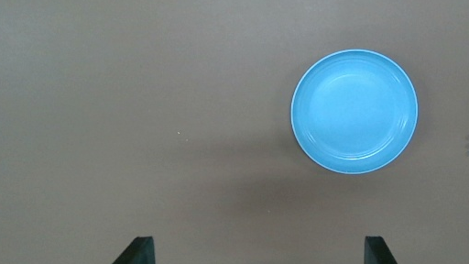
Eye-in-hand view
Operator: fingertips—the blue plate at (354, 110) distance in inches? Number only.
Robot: 16.8
